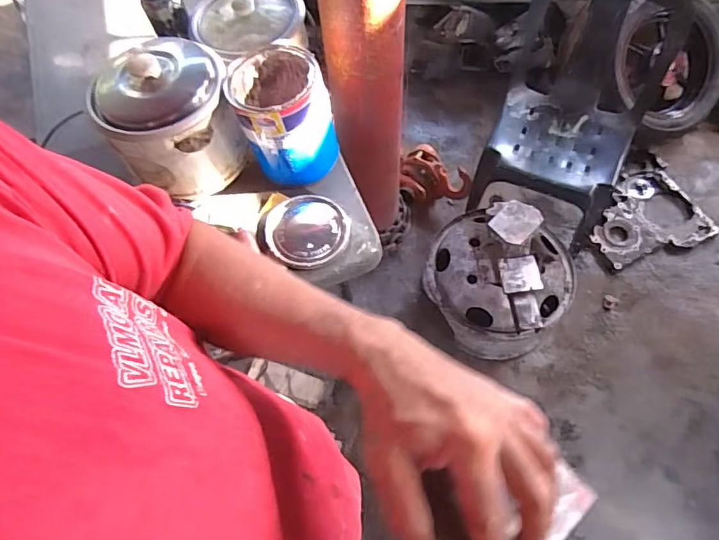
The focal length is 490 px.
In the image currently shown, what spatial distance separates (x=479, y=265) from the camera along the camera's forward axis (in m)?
1.452

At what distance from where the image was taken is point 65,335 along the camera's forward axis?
227 mm

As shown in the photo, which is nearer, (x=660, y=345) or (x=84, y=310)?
(x=84, y=310)

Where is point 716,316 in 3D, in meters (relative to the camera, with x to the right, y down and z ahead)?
(1.226, 0.158, 1.620)

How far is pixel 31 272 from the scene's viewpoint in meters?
0.234

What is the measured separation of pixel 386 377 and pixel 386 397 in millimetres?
13

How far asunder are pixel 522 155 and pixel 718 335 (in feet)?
3.012

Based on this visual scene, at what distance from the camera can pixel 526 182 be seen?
1.436 m

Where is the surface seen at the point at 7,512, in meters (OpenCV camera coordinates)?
(-0.126, 0.087, 0.181)

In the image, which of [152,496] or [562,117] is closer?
[152,496]

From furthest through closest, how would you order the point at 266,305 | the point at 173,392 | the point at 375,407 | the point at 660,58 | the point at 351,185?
1. the point at 660,58
2. the point at 351,185
3. the point at 266,305
4. the point at 375,407
5. the point at 173,392

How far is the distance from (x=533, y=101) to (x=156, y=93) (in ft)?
3.826

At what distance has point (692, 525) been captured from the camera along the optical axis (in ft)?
4.441

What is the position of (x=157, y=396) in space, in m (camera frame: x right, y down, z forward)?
(-0.106, 0.066, 0.262)

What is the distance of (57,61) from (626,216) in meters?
1.854

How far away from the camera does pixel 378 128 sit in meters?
1.131

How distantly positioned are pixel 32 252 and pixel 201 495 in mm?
150

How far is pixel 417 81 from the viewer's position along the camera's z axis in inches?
85.56

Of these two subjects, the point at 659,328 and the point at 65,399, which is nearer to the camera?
the point at 65,399

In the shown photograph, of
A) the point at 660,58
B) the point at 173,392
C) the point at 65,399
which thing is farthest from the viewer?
the point at 660,58

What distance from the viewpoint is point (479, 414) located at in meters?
0.300

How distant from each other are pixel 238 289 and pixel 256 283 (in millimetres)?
15

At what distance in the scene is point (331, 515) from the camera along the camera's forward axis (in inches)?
14.93
